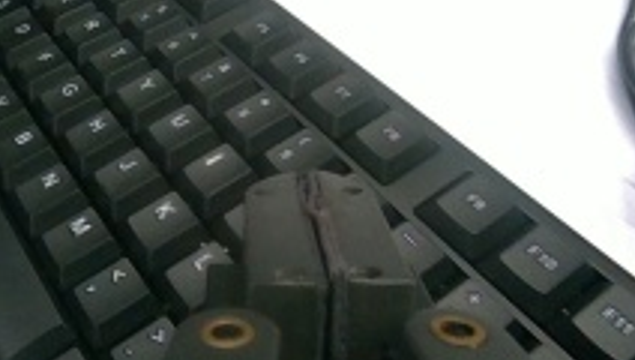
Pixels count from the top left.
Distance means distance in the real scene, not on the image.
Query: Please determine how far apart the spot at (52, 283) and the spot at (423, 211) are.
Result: 9.0 centimetres.
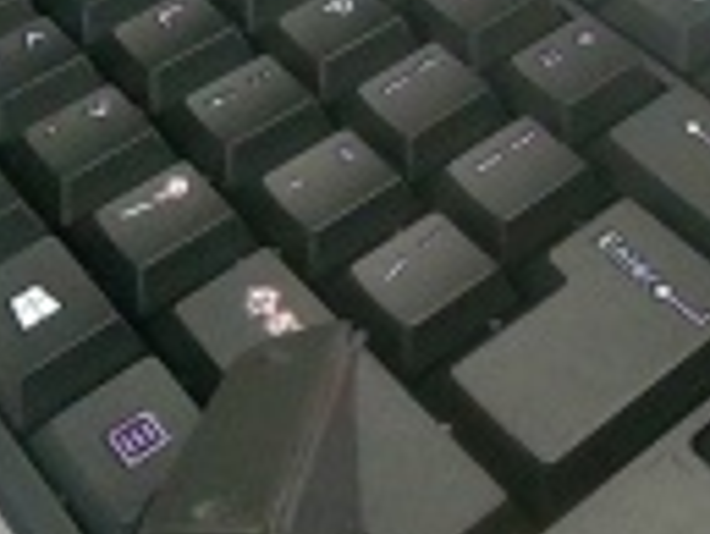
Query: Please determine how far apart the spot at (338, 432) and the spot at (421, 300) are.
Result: 5.3 centimetres.
